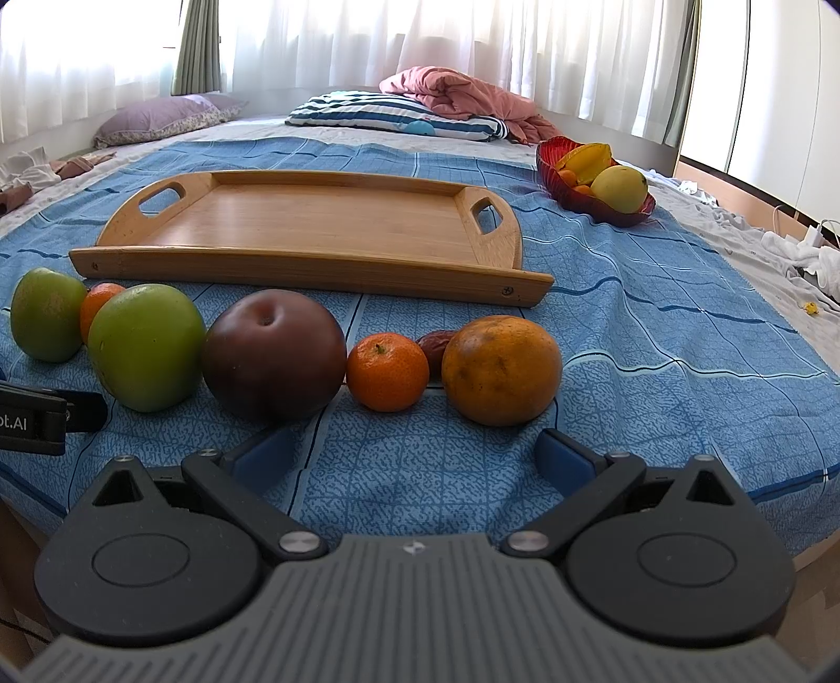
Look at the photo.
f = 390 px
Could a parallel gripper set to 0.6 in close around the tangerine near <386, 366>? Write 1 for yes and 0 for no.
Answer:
0
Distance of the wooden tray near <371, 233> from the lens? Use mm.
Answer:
328 mm
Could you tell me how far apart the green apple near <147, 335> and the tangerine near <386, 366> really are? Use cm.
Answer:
10.3 cm
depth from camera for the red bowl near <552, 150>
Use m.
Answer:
0.592 m
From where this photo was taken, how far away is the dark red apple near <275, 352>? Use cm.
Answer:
13.9 cm
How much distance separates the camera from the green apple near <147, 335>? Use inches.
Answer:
5.3 in
